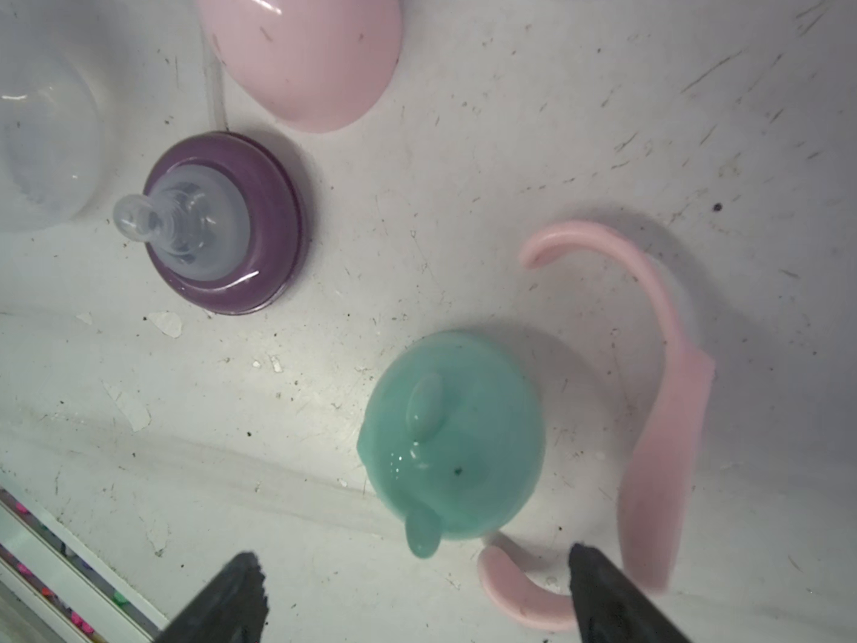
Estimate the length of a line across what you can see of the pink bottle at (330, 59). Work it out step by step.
True size ≈ 6.1 cm
Edge pixels: (220, 59), (398, 59)
Size in pixels = 398 - 220 = 178 px
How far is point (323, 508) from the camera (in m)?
0.187
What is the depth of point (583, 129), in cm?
14.8
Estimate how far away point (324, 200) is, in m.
0.169
